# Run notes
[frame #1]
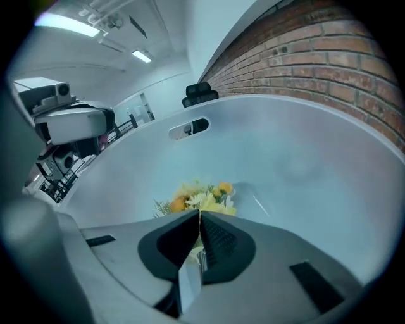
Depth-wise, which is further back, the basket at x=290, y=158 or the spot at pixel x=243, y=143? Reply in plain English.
Of the two, the basket at x=290, y=158 and the spot at pixel x=243, y=143, the farther is the spot at pixel x=243, y=143.
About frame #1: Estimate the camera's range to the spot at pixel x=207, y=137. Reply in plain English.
The spot at pixel x=207, y=137 lies at roughly 18.4 centimetres from the camera.
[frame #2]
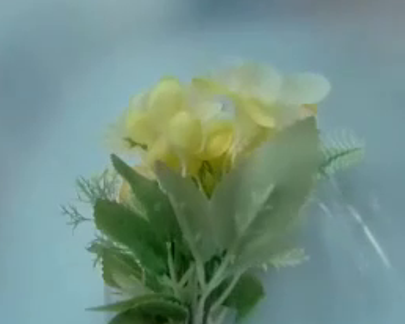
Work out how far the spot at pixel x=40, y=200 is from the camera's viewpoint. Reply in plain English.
From where the picture was taken, the spot at pixel x=40, y=200 is about 24.2 centimetres away.
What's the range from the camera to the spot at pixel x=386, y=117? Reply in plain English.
The spot at pixel x=386, y=117 is at a depth of 26.2 centimetres.
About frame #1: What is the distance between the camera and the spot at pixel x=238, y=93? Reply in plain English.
The estimated depth of the spot at pixel x=238, y=93 from the camera is 81.8 centimetres.
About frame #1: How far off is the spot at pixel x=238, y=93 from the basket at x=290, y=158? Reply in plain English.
The real-world distance between the basket at x=290, y=158 and the spot at pixel x=238, y=93 is approximately 102.0 centimetres.
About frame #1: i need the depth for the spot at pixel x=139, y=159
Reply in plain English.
In camera coordinates, the spot at pixel x=139, y=159 has a depth of 15.6 centimetres.
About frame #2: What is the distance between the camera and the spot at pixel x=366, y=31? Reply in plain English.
The depth of the spot at pixel x=366, y=31 is 37.1 centimetres.
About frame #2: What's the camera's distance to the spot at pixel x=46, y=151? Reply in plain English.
Judging by eye, the spot at pixel x=46, y=151 is 28.9 centimetres from the camera.
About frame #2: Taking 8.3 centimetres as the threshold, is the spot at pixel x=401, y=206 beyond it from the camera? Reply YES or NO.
YES
